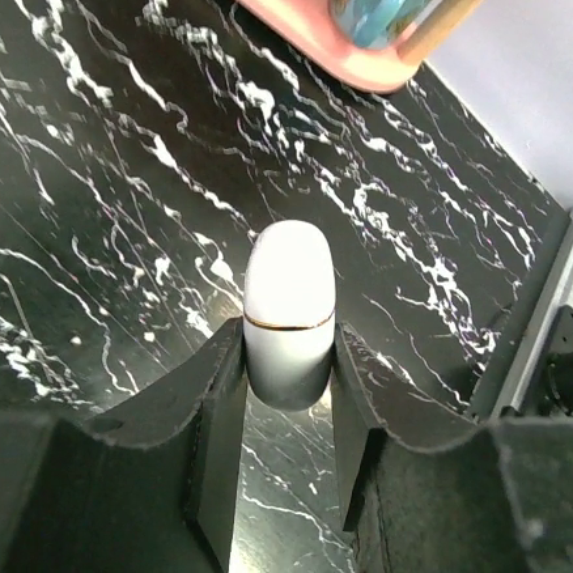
1. How far are the fingers' ends from the white earbud at pixel x=289, y=279?
[A] 3 centimetres
[B] 8 centimetres
[C] 5 centimetres
[D] 11 centimetres
A
